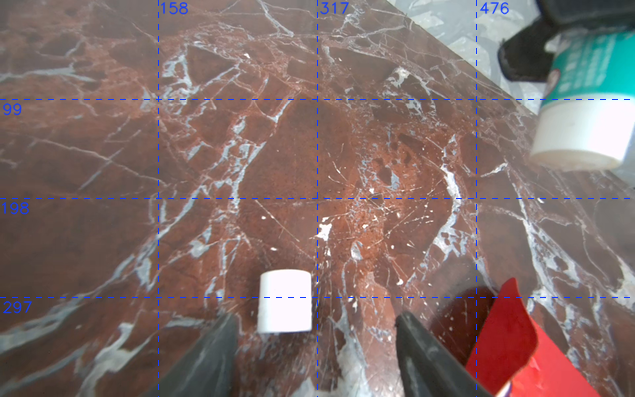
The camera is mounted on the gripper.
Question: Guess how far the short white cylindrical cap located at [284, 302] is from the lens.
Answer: Approximately 9.3 centimetres.

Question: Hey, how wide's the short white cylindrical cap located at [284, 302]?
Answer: Approximately 2.3 centimetres.

